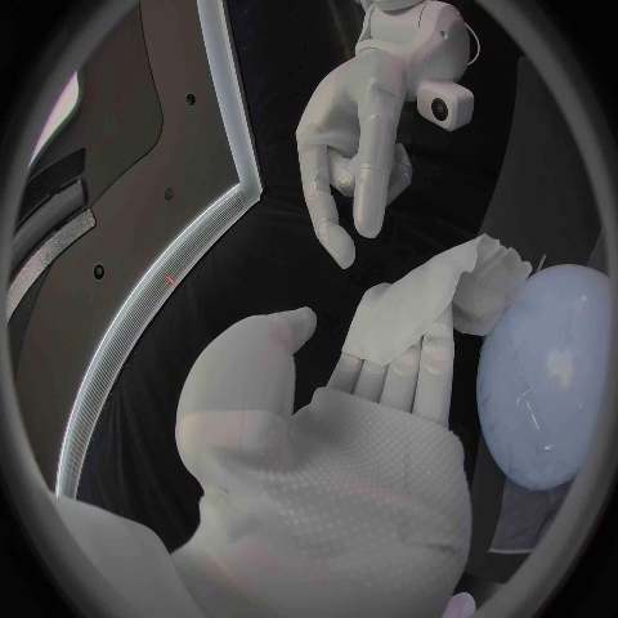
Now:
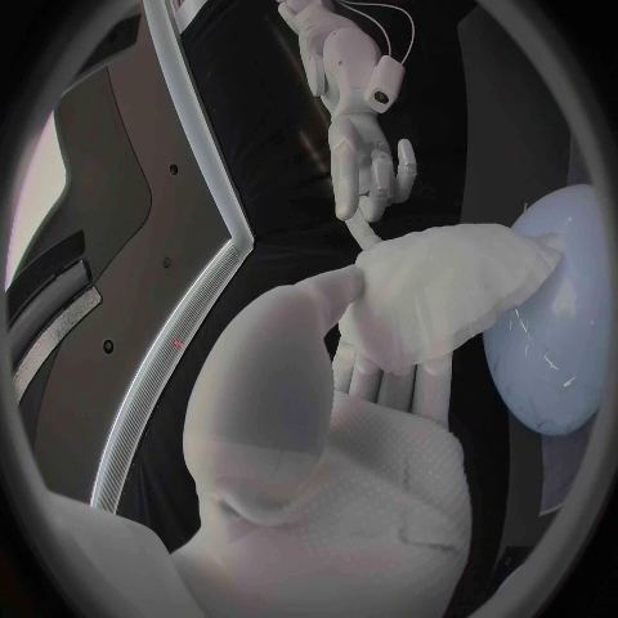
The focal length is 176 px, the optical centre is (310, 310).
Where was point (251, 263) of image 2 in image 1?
[256, 213]
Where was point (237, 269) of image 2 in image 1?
[240, 216]
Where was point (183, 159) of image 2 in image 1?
[202, 91]
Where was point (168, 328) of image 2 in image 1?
[161, 262]
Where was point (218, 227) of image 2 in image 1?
[227, 168]
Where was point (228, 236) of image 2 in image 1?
[236, 180]
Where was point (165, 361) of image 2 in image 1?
[154, 294]
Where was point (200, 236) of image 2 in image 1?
[207, 174]
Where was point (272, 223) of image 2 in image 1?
[284, 178]
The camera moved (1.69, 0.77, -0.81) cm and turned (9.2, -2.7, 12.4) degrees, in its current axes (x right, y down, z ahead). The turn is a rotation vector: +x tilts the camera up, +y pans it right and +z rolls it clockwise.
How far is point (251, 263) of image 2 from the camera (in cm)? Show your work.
Same point in image 1: (256, 213)
Lens distortion: too large to triangulate
Depth ≈ 134.1 cm
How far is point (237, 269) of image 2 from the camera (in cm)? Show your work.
Same point in image 1: (240, 216)
Lens distortion: too large to triangulate
Depth ≈ 137.7 cm
